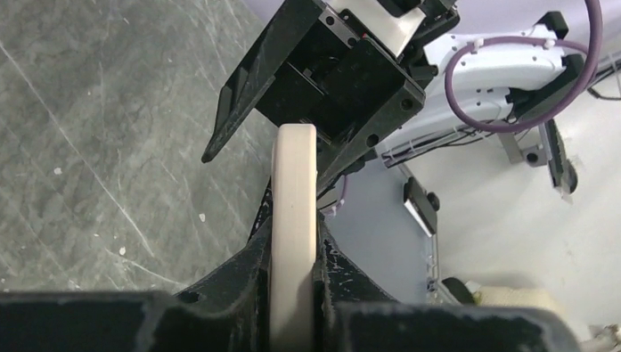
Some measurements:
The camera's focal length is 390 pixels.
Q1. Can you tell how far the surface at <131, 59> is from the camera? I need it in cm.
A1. 46.8 centimetres

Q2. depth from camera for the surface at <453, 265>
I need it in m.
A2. 1.685 metres

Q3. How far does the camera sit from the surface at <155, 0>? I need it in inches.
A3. 21.1 inches

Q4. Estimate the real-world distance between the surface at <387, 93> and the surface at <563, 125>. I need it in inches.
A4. 39.9 inches

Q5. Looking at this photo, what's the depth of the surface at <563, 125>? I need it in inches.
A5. 41.1 inches

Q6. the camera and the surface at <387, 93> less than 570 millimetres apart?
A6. yes

